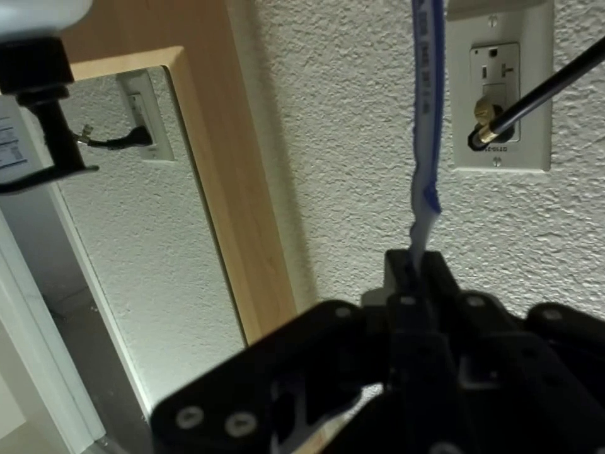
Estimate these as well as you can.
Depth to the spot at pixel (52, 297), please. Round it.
317 cm
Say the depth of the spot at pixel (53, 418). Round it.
206 cm
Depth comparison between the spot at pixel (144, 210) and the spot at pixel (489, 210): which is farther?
the spot at pixel (144, 210)
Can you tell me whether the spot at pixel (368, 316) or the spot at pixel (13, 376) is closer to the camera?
the spot at pixel (368, 316)
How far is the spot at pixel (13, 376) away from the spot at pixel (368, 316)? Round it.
259 cm
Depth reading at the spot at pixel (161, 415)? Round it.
9 cm
